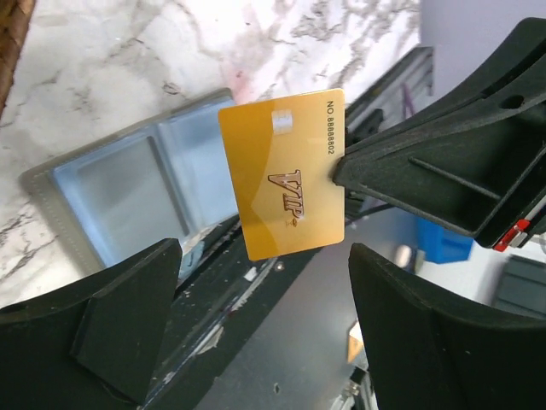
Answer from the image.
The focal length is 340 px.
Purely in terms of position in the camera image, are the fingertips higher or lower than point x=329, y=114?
lower
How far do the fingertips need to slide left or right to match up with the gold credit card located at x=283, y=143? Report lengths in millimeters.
10 mm right
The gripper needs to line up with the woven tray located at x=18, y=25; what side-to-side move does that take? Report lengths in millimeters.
78 mm left
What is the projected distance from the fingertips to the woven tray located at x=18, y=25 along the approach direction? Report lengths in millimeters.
roughly 34 mm
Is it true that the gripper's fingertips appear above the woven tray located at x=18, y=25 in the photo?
no
